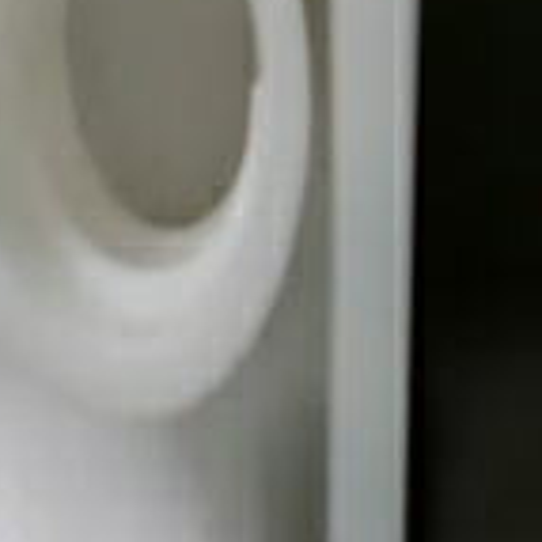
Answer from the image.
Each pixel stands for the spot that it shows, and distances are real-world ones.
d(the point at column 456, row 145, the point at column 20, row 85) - 58 mm
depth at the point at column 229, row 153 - 79 mm
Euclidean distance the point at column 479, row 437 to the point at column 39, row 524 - 67 mm
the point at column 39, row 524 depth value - 94 mm
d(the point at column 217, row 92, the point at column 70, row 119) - 21 mm
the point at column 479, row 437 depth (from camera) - 88 mm
